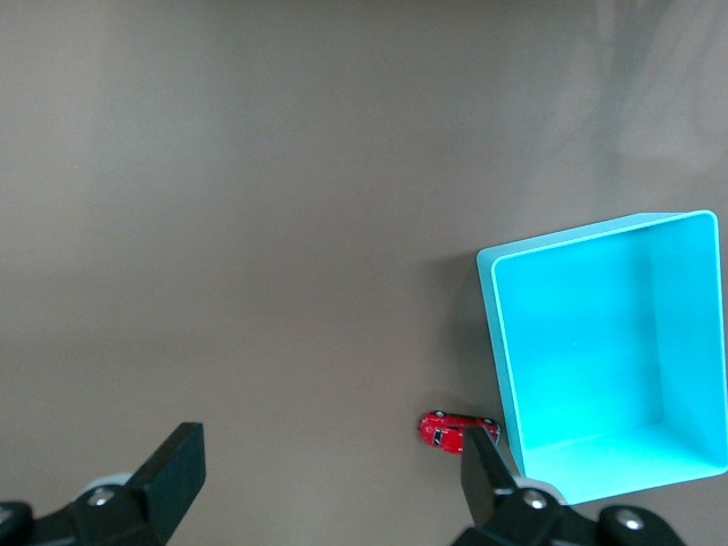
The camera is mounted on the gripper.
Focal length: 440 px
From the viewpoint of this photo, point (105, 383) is 0.575 m away.
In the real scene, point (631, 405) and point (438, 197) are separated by 0.386 m, point to point.
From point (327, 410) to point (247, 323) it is 0.156 m.
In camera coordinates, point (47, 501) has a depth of 0.603 m.
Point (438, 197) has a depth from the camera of 0.540 m.
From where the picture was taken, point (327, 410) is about 0.586 m away.
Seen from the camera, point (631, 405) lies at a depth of 0.588 m.
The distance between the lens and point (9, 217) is 0.531 m.
